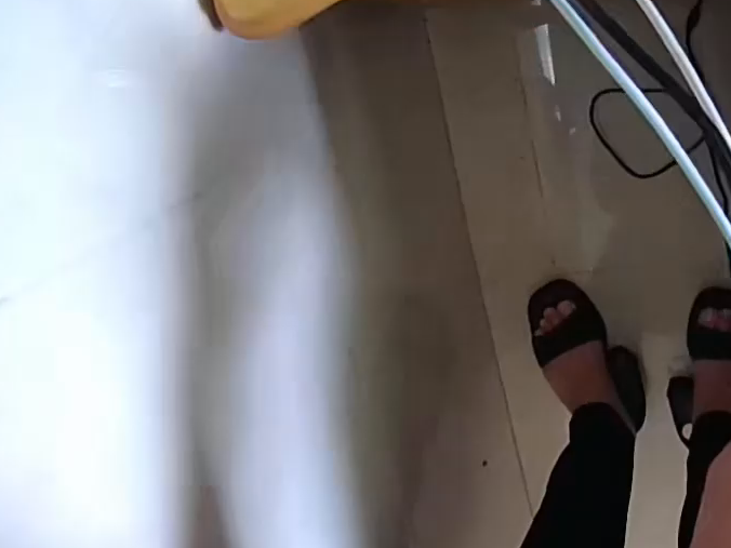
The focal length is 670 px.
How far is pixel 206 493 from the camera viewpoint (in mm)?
395

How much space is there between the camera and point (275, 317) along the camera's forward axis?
1.621 ft

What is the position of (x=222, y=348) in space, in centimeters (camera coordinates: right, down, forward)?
(-9.5, 4.6, 43.2)

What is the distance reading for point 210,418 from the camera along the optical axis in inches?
16.18

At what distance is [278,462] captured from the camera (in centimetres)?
46.8

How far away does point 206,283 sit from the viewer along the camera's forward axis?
42.2 cm

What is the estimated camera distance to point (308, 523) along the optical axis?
487 millimetres

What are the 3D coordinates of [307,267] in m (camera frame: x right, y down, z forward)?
(-0.047, -0.006, 0.541)

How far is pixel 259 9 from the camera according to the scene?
0.420 metres

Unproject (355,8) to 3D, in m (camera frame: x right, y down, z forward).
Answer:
(-0.023, -0.269, 0.638)

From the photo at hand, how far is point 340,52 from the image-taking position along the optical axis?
638mm

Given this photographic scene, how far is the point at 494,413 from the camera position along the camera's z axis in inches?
40.14
